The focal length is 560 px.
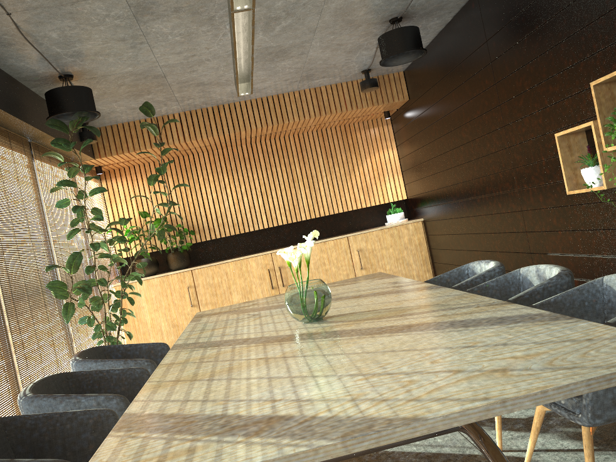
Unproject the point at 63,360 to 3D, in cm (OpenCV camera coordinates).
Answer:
(-253, 134, 573)

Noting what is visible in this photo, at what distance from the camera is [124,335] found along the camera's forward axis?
328 inches

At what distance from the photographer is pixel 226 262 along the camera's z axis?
28.0ft

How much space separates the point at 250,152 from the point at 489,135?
430 centimetres

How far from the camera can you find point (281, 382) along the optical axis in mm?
2155

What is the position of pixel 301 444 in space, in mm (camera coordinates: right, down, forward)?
(-17, 573, 1494)

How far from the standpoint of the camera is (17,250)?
5188 millimetres

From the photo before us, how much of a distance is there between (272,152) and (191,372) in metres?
7.04

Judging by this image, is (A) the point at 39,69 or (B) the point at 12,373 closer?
(B) the point at 12,373

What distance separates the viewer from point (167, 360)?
3.12 metres

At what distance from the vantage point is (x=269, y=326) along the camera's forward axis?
358 centimetres

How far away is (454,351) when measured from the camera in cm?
208

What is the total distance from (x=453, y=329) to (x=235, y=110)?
21.2 ft

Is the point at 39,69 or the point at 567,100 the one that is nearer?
the point at 567,100

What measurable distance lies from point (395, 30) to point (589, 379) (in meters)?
4.92

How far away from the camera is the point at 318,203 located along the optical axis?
932 cm

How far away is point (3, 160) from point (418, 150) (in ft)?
18.2

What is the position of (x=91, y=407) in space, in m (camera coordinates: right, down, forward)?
(-1.15, 0.94, 2.95)

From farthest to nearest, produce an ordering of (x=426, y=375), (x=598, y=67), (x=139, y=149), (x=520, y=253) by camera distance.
(x=139, y=149), (x=520, y=253), (x=598, y=67), (x=426, y=375)

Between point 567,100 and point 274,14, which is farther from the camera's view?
point 274,14

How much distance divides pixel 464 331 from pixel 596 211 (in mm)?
2756

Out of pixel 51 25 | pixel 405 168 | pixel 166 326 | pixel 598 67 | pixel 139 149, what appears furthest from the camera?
pixel 405 168

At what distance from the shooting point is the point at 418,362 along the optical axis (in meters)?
2.04
